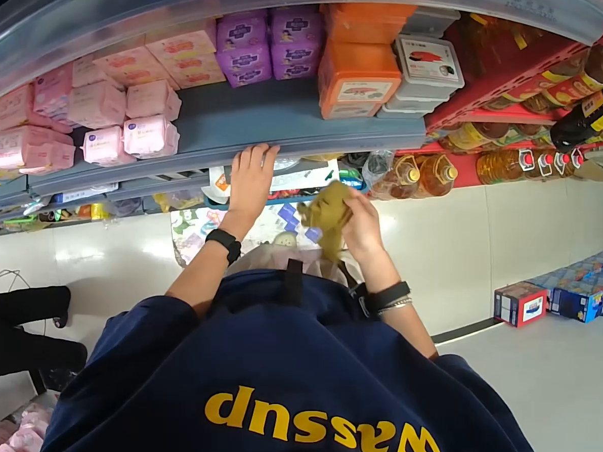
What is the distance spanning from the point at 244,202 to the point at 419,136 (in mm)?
372

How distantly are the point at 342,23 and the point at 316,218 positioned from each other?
1.036 ft

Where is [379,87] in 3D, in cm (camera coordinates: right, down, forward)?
(11.7, -20.2, 41.6)

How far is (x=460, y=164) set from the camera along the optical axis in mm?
1483

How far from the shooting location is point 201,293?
39.4 centimetres

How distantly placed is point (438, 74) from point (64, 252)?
1851mm

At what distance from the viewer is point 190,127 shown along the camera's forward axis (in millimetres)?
544

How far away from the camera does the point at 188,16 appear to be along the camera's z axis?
0.426ft

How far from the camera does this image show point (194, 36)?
349 mm

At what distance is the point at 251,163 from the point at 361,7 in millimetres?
304

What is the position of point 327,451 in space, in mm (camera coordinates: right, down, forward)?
(22, 169, 187)

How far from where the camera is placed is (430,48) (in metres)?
0.387

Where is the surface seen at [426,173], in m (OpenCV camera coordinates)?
(0.526, -0.213, 1.217)

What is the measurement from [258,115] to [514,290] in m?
1.619

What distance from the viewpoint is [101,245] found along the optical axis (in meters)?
1.440

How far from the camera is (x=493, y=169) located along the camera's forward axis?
4.108 ft

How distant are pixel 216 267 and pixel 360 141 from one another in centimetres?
34.3

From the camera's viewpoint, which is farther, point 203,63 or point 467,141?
point 467,141

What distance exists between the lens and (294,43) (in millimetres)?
415
